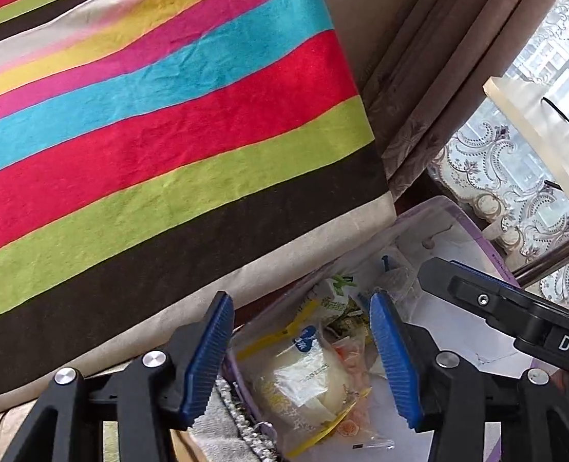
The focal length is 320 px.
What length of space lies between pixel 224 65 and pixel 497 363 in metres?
0.50

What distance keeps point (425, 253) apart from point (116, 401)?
16.22 inches

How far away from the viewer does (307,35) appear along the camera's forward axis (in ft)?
0.81

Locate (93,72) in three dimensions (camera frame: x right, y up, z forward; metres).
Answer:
(-0.191, 0.153, 0.241)

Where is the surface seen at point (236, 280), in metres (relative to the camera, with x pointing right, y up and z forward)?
(-0.029, -0.031, 0.193)

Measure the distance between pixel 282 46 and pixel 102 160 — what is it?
0.19 meters

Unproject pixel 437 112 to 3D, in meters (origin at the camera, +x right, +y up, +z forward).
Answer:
(0.371, 0.288, 0.667)

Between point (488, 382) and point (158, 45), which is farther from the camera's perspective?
point (158, 45)

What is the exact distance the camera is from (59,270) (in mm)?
158

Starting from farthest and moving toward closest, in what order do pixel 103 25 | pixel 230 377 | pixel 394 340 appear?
pixel 103 25 > pixel 230 377 > pixel 394 340

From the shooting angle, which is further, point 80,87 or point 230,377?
point 80,87

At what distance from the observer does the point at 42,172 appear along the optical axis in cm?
18.1

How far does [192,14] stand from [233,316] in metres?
0.30

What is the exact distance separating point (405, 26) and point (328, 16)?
1.966 ft

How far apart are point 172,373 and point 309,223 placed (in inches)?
6.61

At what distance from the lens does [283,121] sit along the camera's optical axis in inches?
10.57

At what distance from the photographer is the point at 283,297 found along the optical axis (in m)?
0.23

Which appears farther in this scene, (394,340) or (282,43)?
(282,43)

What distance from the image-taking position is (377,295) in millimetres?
112

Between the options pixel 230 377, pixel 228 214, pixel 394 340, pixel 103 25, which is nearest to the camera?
pixel 394 340

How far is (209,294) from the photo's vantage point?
18.3cm

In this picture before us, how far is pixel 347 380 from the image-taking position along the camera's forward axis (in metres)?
0.23

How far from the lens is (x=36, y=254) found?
0.512ft
